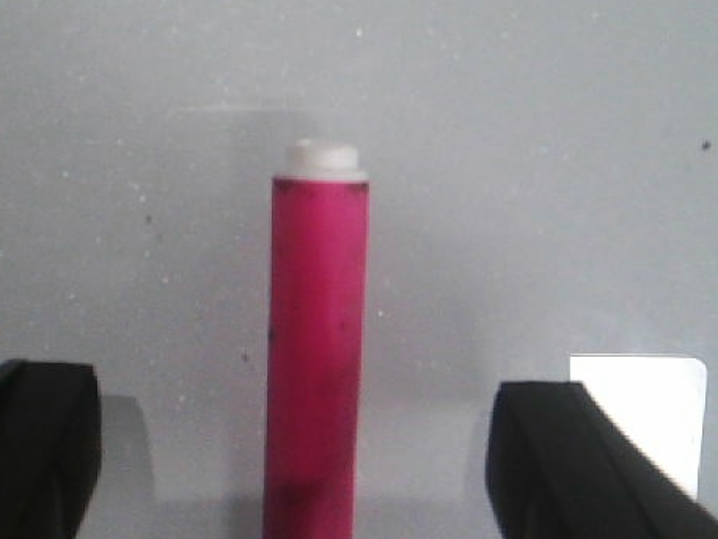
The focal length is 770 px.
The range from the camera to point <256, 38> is 13.0cm.
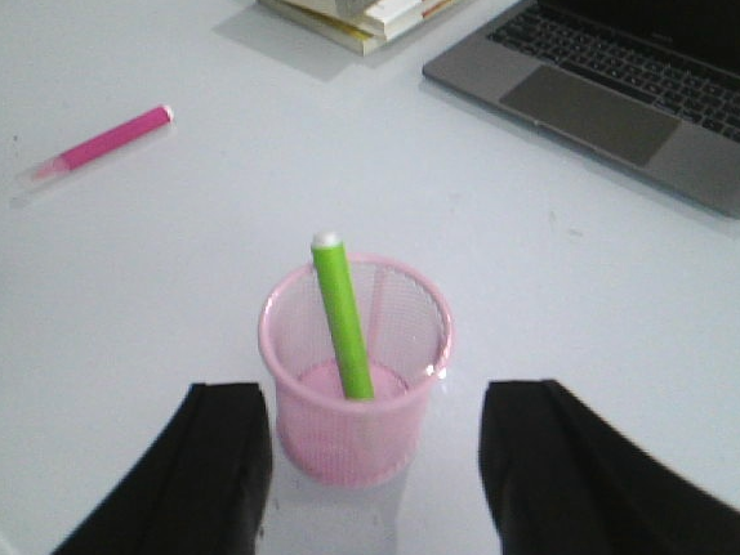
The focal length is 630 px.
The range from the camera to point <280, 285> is 30.3cm.
